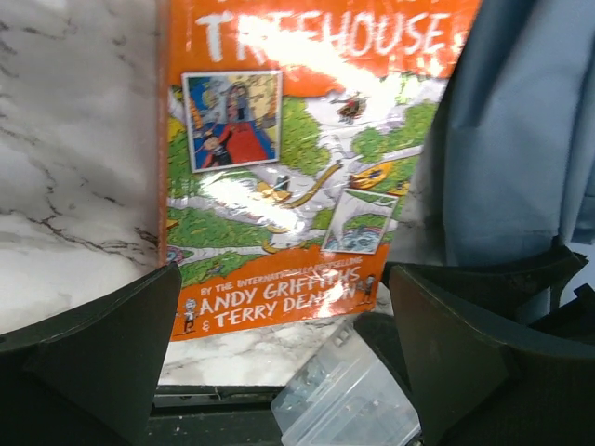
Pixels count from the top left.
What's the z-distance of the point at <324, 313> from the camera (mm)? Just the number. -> 227
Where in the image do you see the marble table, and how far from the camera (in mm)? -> <74, 139>, 142 mm
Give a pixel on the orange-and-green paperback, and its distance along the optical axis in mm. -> <279, 186>, 169 mm
